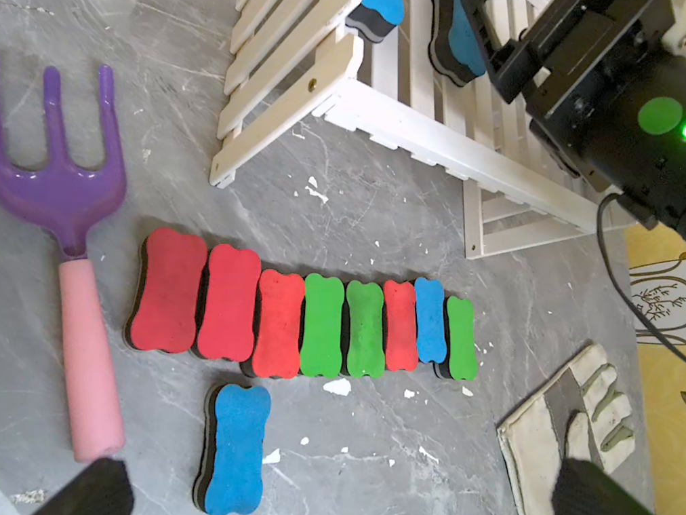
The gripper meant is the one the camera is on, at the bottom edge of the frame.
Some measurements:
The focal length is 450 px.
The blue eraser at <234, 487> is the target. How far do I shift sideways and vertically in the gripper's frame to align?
It's 0.062 m left and 0.174 m down in the gripper's frame.
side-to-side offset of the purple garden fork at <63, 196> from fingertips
Maybe 0.161 m left.
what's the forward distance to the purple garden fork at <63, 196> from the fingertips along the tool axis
Roughly 0.186 m.
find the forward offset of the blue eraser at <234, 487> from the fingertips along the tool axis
Approximately 0.121 m.
